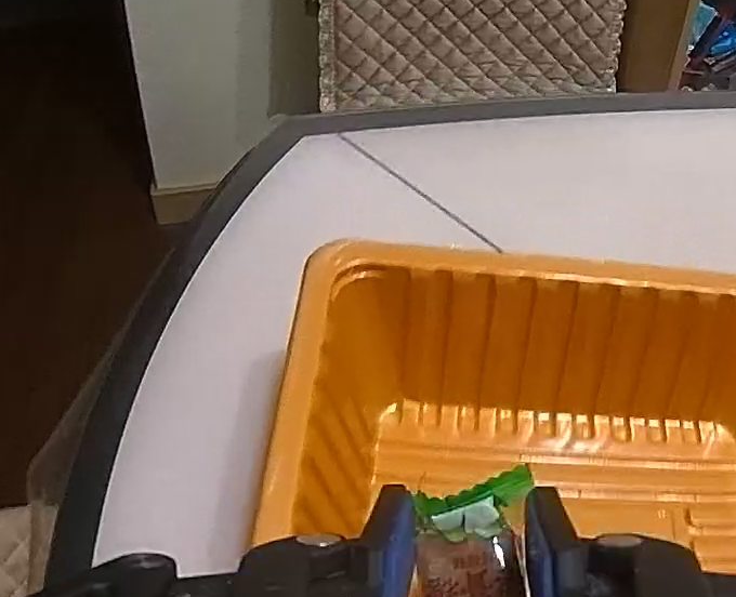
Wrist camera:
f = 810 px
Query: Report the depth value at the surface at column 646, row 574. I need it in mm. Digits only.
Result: 92
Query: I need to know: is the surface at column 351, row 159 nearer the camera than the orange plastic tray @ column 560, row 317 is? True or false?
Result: False
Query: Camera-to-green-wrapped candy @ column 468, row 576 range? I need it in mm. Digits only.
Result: 141
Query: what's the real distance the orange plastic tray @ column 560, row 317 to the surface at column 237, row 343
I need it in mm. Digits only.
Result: 149
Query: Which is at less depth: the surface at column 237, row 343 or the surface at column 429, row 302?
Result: surface at column 429, row 302
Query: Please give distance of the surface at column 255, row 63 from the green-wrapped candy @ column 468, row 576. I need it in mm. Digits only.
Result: 1313
